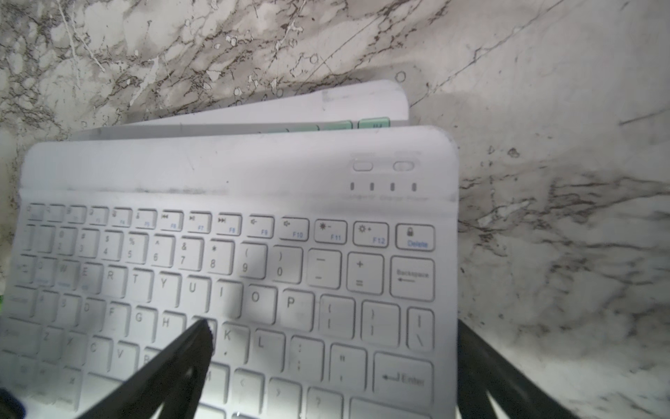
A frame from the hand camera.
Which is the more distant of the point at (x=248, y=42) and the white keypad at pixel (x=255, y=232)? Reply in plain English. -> My answer is the point at (x=248, y=42).
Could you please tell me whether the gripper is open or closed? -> The gripper is open, with its fingers apart.
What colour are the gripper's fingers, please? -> Black
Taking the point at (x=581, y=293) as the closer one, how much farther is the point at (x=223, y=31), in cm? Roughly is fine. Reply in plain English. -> Approximately 7 cm.
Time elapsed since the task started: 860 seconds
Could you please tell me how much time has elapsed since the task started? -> 860 seconds have elapsed since the task started.
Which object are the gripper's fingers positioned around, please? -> A white keyboard
